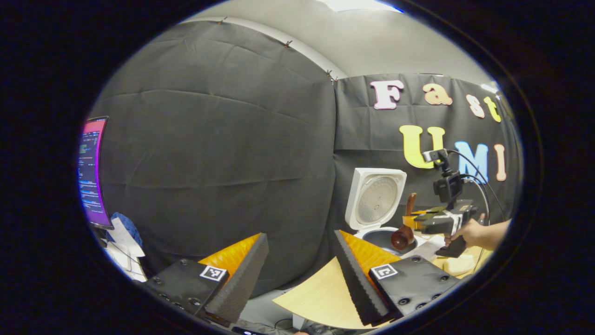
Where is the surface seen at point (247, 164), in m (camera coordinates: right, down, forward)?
(-0.243, -0.030, 0.679)

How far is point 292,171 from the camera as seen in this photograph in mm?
907

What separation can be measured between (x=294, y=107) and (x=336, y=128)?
1.680ft

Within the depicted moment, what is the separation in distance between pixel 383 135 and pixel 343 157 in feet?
1.283

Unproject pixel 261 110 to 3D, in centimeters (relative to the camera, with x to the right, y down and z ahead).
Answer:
(-18.9, -35.1, 70.7)

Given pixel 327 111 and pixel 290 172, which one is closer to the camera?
pixel 290 172

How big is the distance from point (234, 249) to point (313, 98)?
118.7cm

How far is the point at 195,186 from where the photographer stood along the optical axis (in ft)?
1.597

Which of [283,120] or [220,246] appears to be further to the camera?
[283,120]

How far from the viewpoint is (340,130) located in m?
1.229

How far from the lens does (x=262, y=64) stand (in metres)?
0.657

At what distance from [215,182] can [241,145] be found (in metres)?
0.221

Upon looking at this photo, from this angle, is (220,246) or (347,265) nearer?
(347,265)

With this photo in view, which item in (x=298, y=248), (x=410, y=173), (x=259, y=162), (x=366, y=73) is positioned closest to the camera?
(x=259, y=162)

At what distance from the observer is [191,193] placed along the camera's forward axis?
0.477m

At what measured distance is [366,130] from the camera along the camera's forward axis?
3.516 ft

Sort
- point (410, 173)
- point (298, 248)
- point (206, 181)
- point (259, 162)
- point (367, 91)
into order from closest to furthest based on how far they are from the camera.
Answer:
point (206, 181), point (259, 162), point (410, 173), point (298, 248), point (367, 91)

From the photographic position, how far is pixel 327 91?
1196 millimetres

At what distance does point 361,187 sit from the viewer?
0.483m

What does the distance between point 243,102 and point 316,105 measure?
645mm

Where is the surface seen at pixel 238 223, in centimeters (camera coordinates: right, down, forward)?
(-29.1, 29.8, 64.7)

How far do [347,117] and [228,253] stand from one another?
1356 mm

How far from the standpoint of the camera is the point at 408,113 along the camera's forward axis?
828 mm
